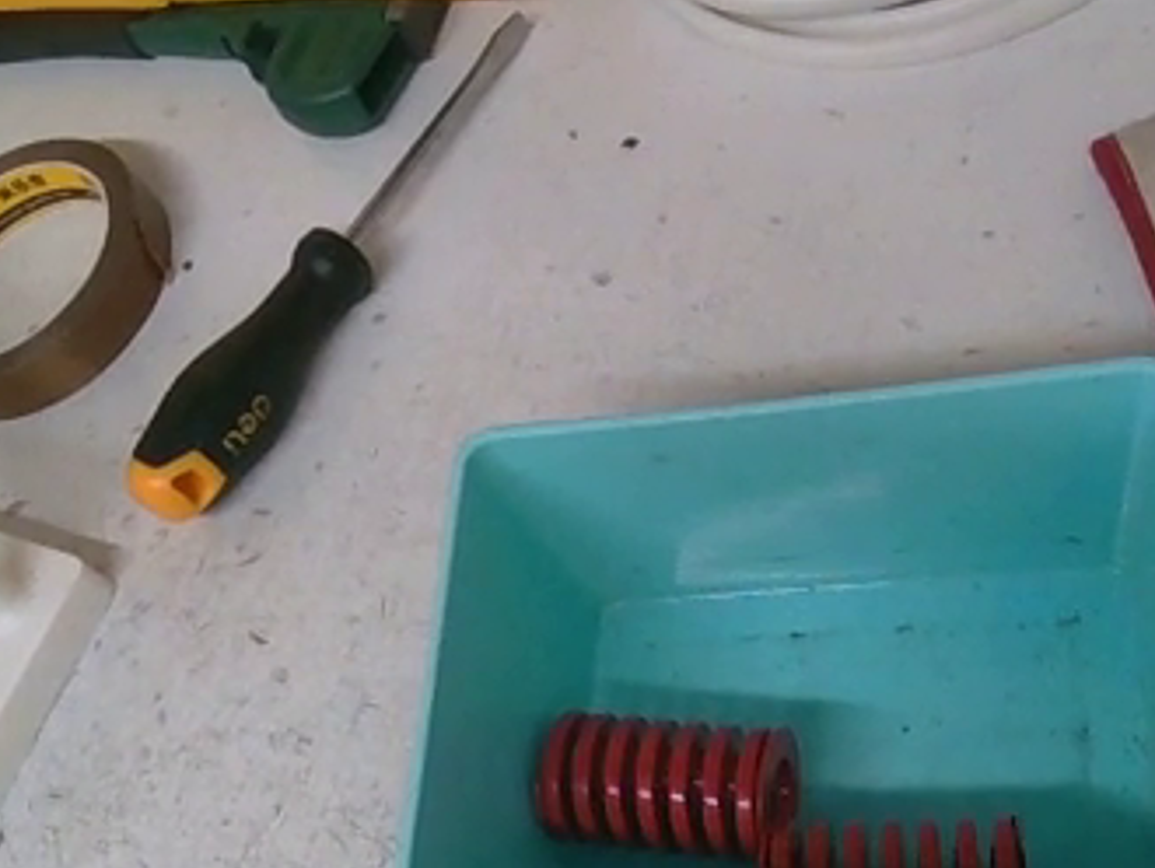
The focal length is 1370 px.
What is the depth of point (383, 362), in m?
0.40
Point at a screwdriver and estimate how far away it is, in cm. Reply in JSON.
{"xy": [229, 400], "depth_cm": 37.8}
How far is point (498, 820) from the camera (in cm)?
28.3
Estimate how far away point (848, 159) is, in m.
0.38
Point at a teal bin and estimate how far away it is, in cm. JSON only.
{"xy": [936, 582], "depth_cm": 31.7}
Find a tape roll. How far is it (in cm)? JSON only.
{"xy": [5, 383], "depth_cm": 42.2}
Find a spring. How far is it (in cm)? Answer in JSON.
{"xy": [617, 782], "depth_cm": 28.9}
